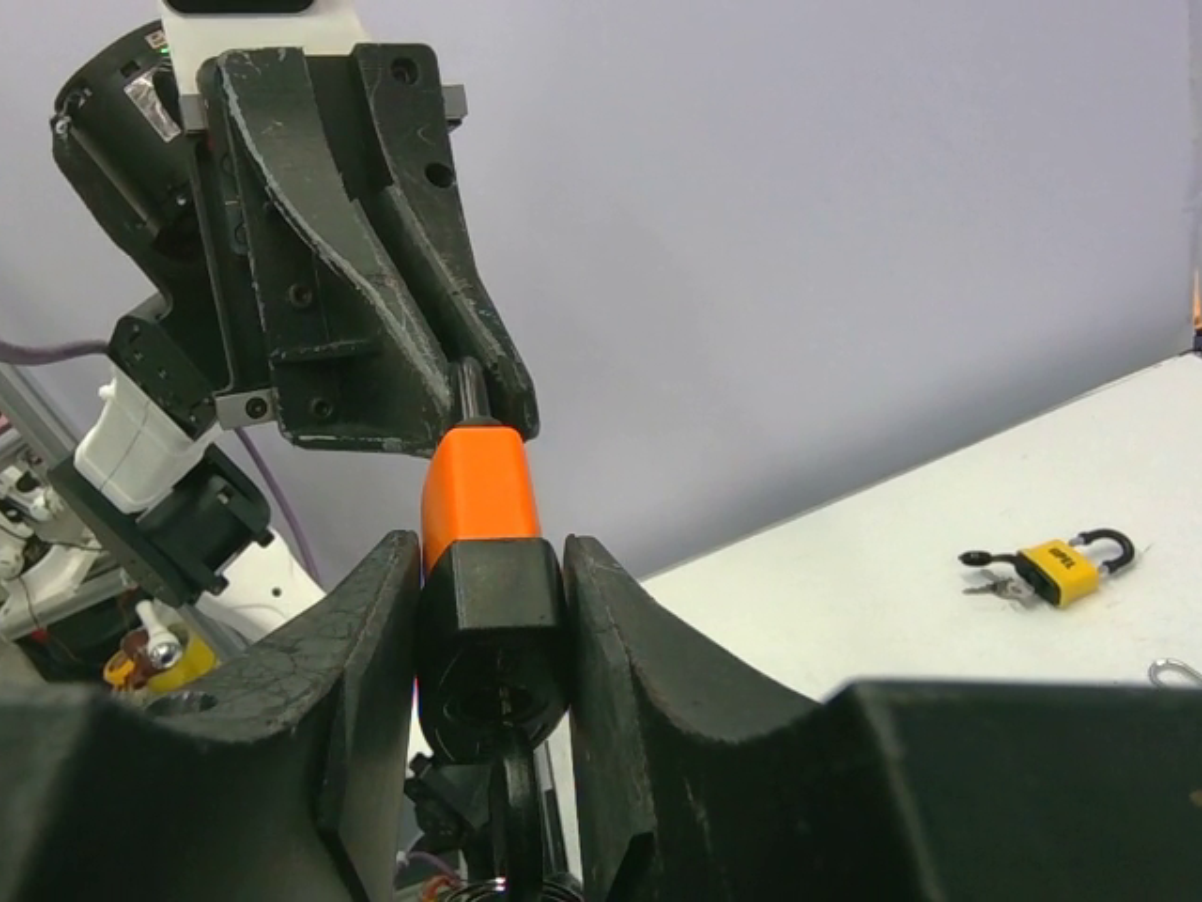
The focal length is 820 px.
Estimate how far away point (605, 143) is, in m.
0.676
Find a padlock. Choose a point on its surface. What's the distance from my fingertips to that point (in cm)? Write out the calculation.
Where the fingertips would meet: pixel (490, 550), depth ≈ 14.9 cm
Padlock: pixel (1062, 574), depth ≈ 61.8 cm
Forward = object depth - fingertip depth = 61.8 - 14.9 = 46.9 cm
Right of the fingertips ≈ 42.8 cm
Down from the fingertips ≈ 7.7 cm
Total distance = √(forward² + right² + down²) = √(46.9² + 42.8² + 7.7²) = 64.0 cm
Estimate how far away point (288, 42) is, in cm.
21.8
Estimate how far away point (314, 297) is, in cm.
21.3
